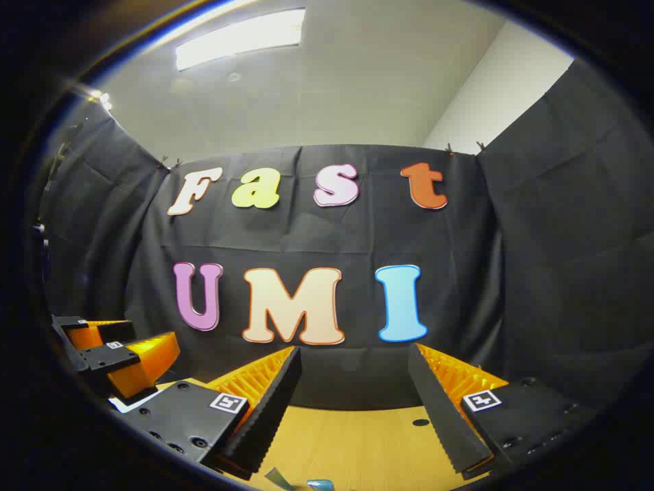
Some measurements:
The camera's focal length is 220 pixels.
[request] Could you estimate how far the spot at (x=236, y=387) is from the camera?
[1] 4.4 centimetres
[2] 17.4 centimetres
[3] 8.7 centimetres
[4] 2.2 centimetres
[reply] [3]
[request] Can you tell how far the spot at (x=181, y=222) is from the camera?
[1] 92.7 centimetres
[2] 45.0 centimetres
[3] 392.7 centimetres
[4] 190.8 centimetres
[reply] [1]
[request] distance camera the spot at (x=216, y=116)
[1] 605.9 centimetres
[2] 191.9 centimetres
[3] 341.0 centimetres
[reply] [2]
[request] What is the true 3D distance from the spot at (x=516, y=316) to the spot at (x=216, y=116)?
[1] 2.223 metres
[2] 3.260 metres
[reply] [2]
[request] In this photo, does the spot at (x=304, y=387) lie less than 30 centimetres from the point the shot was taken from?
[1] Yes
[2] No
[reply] [2]
